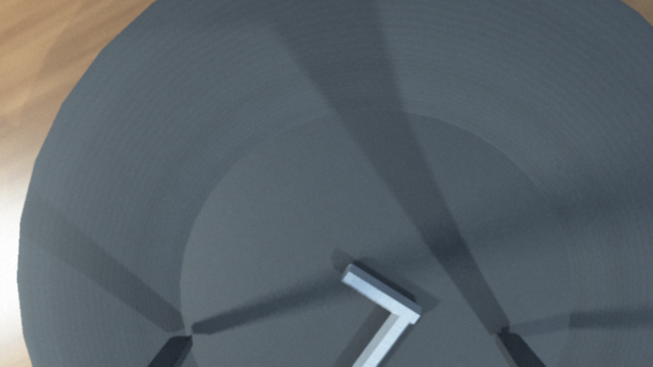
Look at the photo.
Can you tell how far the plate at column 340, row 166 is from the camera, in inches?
6.2 inches from the camera.
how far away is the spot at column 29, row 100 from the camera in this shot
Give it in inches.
Maybe 6.3 inches.
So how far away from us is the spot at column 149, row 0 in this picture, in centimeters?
About 15.3 centimeters from the camera.
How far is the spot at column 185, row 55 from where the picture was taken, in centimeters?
That's 14.2 centimeters.
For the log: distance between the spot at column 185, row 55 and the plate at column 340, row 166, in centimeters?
Roughly 6.0 centimeters.
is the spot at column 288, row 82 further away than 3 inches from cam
Yep
